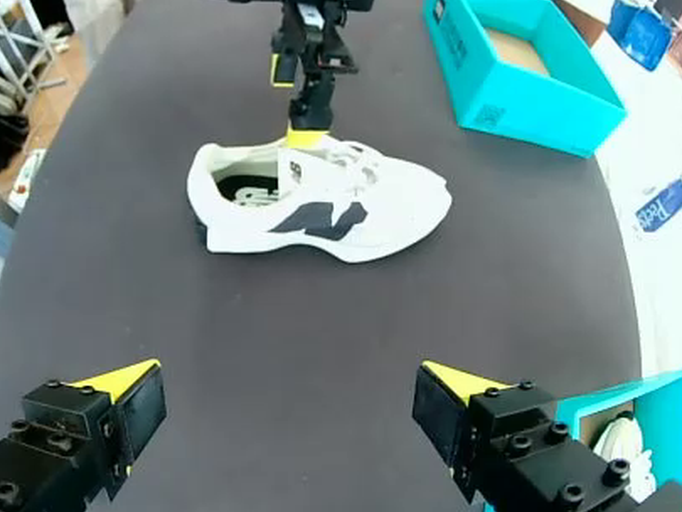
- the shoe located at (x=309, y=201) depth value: 32.1 centimeters
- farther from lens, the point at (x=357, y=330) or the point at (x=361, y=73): The point at (x=361, y=73)
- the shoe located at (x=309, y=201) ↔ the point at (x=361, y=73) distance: 32.6 centimeters
